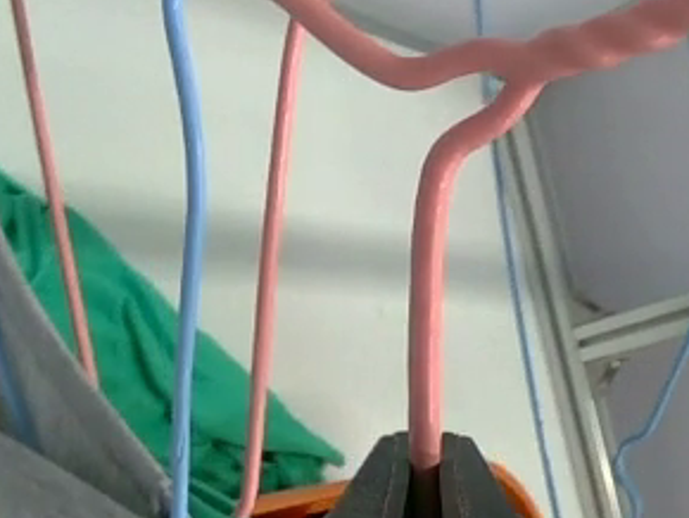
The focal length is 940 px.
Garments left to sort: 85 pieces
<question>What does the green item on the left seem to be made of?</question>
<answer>Fabric</answer>
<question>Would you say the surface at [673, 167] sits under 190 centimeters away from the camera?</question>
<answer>yes</answer>
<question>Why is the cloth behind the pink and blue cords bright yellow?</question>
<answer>The cloth behind the cords isn't yellow; it's green.</answer>
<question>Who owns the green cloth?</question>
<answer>I can't tell from the photo who owns the green cloth.</answer>
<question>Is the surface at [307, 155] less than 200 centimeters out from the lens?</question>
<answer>yes</answer>
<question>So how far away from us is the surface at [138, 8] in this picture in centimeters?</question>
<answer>about 74.8 centimeters</answer>
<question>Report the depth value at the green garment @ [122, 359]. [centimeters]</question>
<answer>about 57.5 centimeters</answer>
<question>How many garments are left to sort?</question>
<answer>85 pieces</answer>
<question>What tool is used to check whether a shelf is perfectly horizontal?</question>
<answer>A spirit level</answer>
